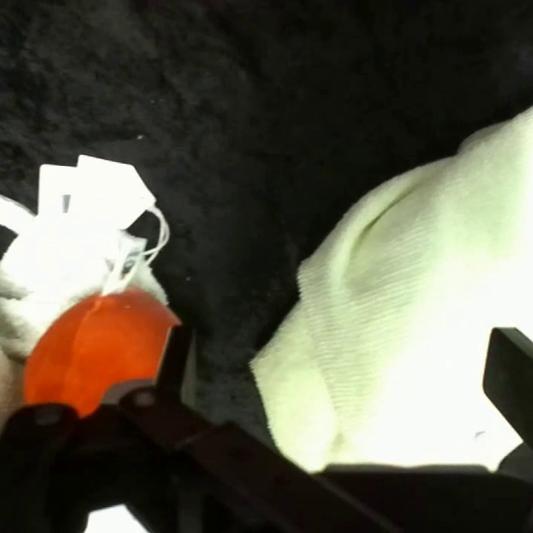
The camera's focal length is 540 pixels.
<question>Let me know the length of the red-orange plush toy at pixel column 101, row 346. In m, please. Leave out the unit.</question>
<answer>0.069</answer>
